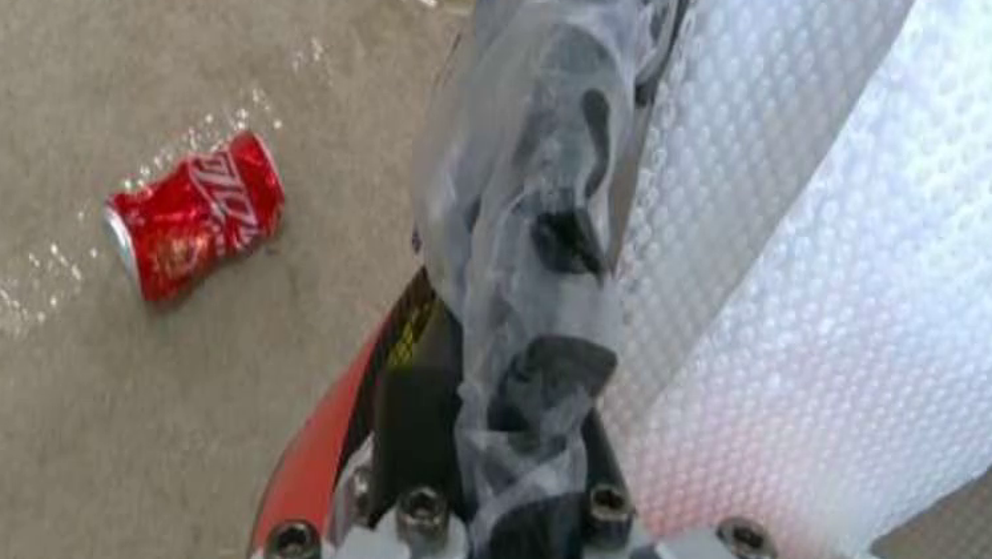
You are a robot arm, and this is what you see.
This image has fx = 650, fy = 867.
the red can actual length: 4.7 inches.
